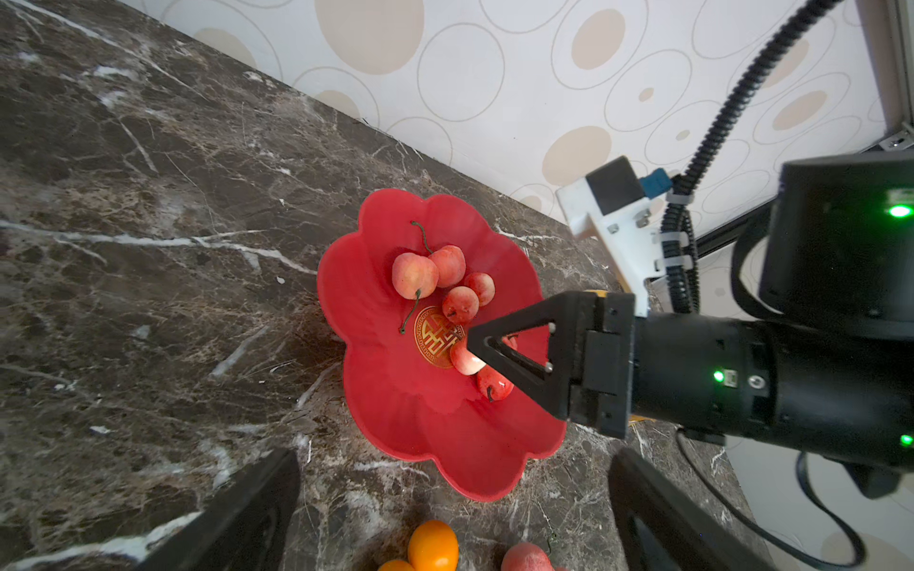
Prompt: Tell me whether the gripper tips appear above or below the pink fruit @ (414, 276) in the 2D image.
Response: below

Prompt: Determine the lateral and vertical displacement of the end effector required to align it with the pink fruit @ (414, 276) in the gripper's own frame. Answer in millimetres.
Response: left by 33 millimetres and down by 32 millimetres

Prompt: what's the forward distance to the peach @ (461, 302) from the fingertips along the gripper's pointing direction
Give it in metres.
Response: 0.206 metres

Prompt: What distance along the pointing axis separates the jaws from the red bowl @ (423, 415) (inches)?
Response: 4.8 inches

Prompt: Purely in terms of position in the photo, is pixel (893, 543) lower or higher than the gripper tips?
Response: lower

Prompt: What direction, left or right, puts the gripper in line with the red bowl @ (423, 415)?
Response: left

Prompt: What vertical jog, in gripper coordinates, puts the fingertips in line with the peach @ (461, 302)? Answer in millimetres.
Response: down by 65 millimetres

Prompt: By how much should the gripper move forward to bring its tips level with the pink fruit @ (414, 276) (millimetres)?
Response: 190 millimetres

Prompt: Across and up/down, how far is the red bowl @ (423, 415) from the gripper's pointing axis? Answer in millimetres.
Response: left by 23 millimetres and down by 115 millimetres

